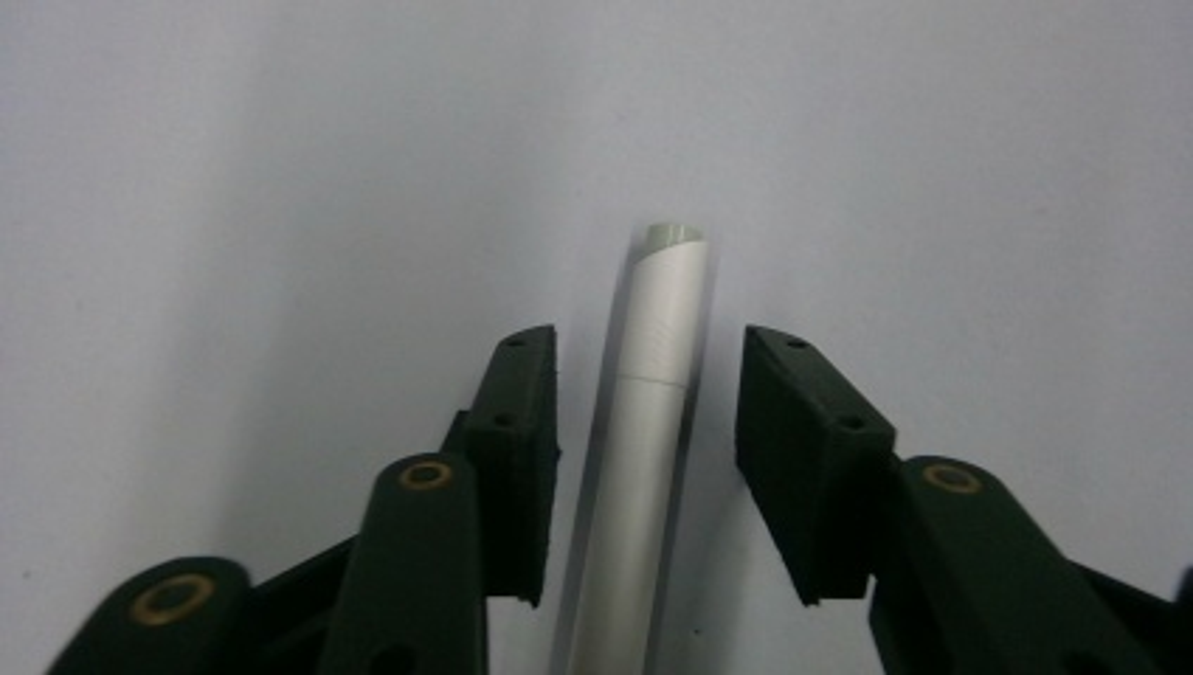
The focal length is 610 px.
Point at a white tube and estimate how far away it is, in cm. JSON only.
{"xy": [611, 637], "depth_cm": 9.4}
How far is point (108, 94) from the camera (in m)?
0.122
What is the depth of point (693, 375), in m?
0.113
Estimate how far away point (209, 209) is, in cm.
11.9
